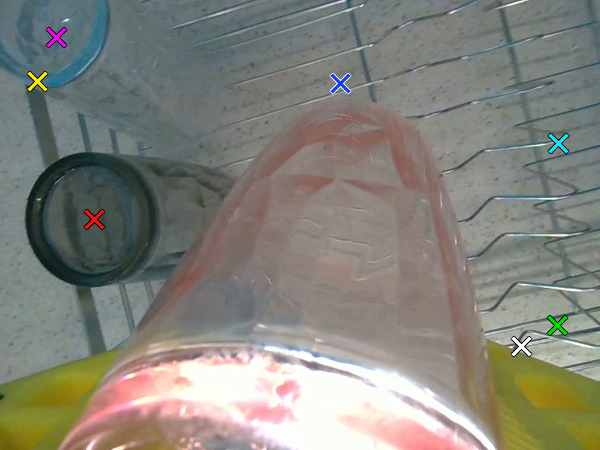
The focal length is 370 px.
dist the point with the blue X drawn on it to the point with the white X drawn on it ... 0.266 meters
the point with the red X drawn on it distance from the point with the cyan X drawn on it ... 0.336 meters
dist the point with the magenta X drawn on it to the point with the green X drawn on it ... 0.384 meters
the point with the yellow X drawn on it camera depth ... 0.163 meters
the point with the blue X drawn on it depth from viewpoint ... 0.309 meters
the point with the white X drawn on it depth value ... 0.299 meters
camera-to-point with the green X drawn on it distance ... 0.296 meters
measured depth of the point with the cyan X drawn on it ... 0.294 meters
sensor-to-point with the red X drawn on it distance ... 0.161 meters
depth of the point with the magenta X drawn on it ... 0.159 meters
